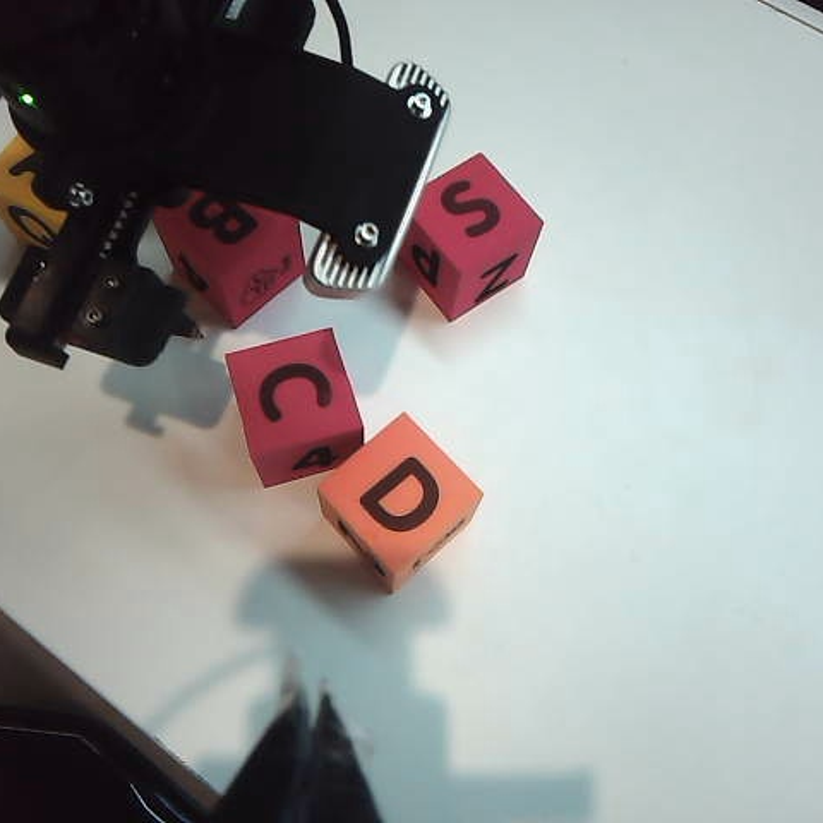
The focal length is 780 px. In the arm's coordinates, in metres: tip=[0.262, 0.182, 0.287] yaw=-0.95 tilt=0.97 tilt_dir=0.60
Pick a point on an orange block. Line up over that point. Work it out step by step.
Orange block: at (398, 498)
Where the gripper would land: (349, 745)
Offset right in the image ≈ 0.017 m
Offset up in the image ≈ 0.093 m
Image right, in the arm's axes = (cos(yaw), sin(yaw)) = (cos(-0.95), sin(-0.95)) = (0.582, -0.813)
Image up, in the arm's axes = (-sin(yaw), cos(yaw)) = (0.813, 0.582)
Move = offset right * image right + offset up * image up = 0.017 * (0.582, -0.813) + 0.093 * (0.813, 0.582) = (0.086, 0.040) m
Goal = tip + move = (0.262, 0.182) + (0.086, 0.040) = (0.348, 0.222) m
Length of the move = sqrt(0.086^2 + 0.040^2) = 0.095 m
Already lined up (within 0.02 m)? 0.095 >= 0.02, so no
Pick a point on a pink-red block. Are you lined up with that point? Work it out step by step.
Pink-red block: at (292, 384)
Where the gripper would land: (349, 745)
Offset right in the image ≈ -0.029 m
Offset up in the image ≈ 0.143 m
Image right, in the arm's axes = (cos(yaw), sin(yaw)) = (cos(-0.95), sin(-0.95)) = (0.582, -0.813)
Image up, in the arm's axes = (-sin(yaw), cos(yaw)) = (0.813, 0.582)
Move = offset right * image right + offset up * image up = -0.029 * (0.582, -0.813) + 0.143 * (0.813, 0.582) = (0.099, 0.107) m
Goal = tip + move = (0.262, 0.182) + (0.099, 0.107) = (0.361, 0.289) m
Length of the move = sqrt(0.099^2 + 0.107^2) = 0.146 m
Lined up (within 0.02 m)? 0.146 >= 0.02, so no
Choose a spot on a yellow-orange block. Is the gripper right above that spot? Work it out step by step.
Yellow-orange block: at (33, 222)
Where the gripper would land: (349, 745)
Offset right in the image ≈ -0.163 m
Offset up in the image ≈ 0.232 m
Image right, in the arm's axes = (cos(yaw), sin(yaw)) = (cos(-0.95), sin(-0.95)) = (0.582, -0.813)
Image up, in the arm's axes = (-sin(yaw), cos(yaw)) = (0.813, 0.582)
Move = offset right * image right + offset up * image up = -0.163 * (0.582, -0.813) + 0.232 * (0.813, 0.582) = (0.094, 0.268) m
Goal = tip + move = (0.262, 0.182) + (0.094, 0.268) = (0.356, 0.450) m
Length of the move = sqrt(0.094^2 + 0.268^2) = 0.284 m
Lined up (within 0.02 m)? 0.284 >= 0.02, so no
